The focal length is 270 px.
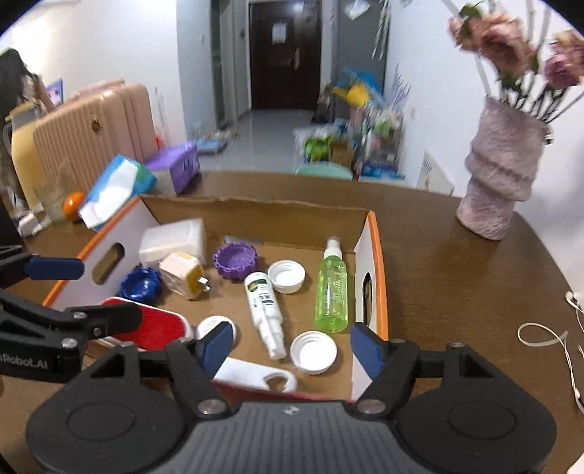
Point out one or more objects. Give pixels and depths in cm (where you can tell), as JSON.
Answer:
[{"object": "white cable", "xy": [544, 335]}, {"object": "brown table", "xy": [456, 277], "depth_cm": 32.8}]

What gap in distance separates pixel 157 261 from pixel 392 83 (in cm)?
245.6

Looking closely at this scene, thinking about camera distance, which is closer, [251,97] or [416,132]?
[416,132]

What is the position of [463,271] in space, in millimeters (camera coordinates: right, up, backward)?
(245, -11, -337)

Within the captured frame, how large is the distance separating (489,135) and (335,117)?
2.785 meters

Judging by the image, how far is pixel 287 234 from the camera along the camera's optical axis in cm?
34.9

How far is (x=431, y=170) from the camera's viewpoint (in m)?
1.128

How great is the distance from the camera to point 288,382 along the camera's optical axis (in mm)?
218

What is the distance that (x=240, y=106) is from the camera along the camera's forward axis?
3.774 meters

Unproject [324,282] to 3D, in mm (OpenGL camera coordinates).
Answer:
(32, -19, -284)

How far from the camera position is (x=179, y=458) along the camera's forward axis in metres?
0.038

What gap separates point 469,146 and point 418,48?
1.035 metres

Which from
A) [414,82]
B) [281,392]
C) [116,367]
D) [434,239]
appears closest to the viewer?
[116,367]

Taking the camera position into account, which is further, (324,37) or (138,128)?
(324,37)

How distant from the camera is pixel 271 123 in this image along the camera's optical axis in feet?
11.963

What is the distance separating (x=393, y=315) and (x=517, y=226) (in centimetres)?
42.7

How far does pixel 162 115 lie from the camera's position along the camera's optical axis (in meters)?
2.275

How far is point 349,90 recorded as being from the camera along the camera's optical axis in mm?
2172
